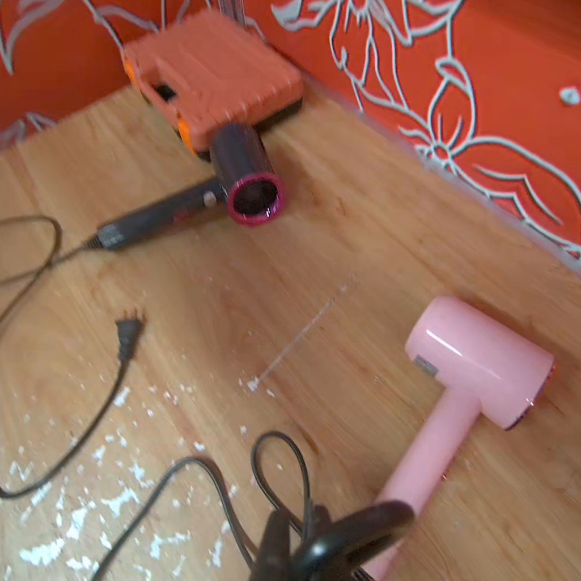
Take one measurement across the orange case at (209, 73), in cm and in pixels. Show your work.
Actual size ≈ 19.5 cm
Edges: (153, 104), (265, 44)
Size in pixels = √((265 - 153)² + (104 - 44)²) = 127 px
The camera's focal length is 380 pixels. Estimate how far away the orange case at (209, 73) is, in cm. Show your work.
Distance = focal length · actual size / size in pixels = 380 · 19.5 / 127 = 58.3 cm
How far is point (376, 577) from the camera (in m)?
0.297
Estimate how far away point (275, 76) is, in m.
0.561
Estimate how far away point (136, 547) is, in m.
0.340
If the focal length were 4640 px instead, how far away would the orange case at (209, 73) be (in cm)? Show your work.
Distance = focal length · actual size / size in pixels = 4640 · 19.5 / 127 = 712.4 cm
